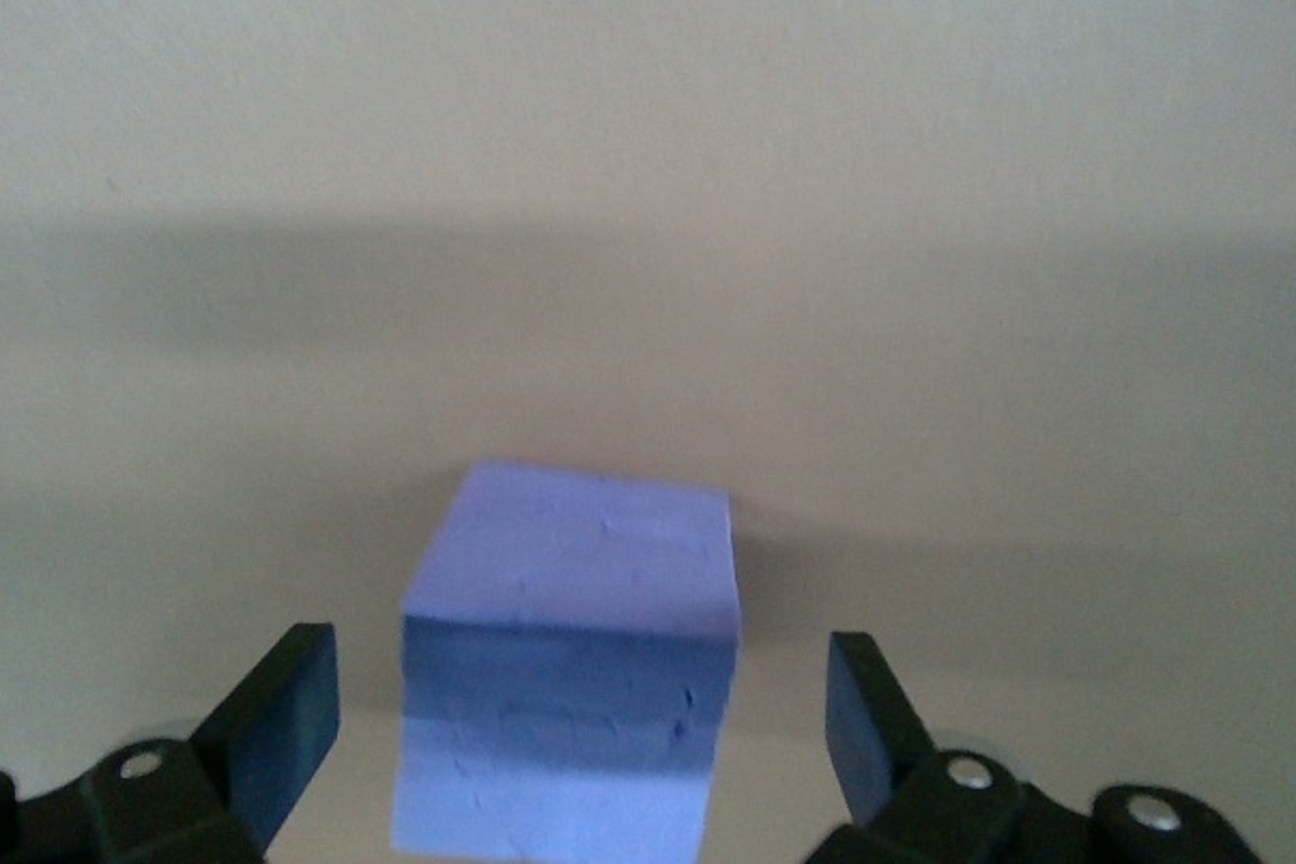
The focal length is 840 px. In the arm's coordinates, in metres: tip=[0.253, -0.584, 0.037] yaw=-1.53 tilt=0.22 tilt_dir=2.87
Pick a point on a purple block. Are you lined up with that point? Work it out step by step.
Purple block: at (574, 600)
Spot straight below the gripper: (584, 672)
Offset right in the picture ≈ 0.000 m
Offset up in the picture ≈ 0.021 m
Picture right, in the arm's axes = (cos(yaw), sin(yaw)) = (cos(-1.53), sin(-1.53)) = (0.041, -0.999)
Picture up, in the arm's axes = (-sin(yaw), cos(yaw)) = (0.999, 0.041)
Move = offset right · picture right + offset up · picture up = 0.000 · (0.041, -0.999) + 0.021 · (0.999, 0.041) = (0.021, 0.001) m
Target = tip + move = (0.253, -0.584) + (0.021, 0.001) = (0.274, -0.583) m
Distance to move = √(0.021² + 0.001²) = 0.021 m
Lined up (within 0.02 m)? 0.021 ≥ 0.02, so no
